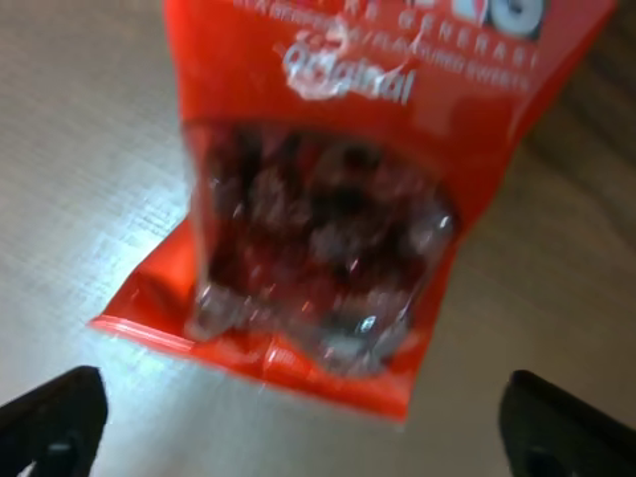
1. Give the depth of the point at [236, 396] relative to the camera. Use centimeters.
approx. 16.8 centimetres
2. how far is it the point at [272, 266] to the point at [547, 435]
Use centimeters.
approx. 6.9 centimetres
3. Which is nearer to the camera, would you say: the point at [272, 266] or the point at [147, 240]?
the point at [272, 266]
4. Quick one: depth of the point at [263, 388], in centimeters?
approx. 16.6 centimetres
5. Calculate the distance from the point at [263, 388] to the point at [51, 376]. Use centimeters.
approx. 8.7 centimetres
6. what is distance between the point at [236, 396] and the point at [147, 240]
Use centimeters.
approx. 7.0 centimetres
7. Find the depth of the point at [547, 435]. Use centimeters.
approx. 8.0 centimetres
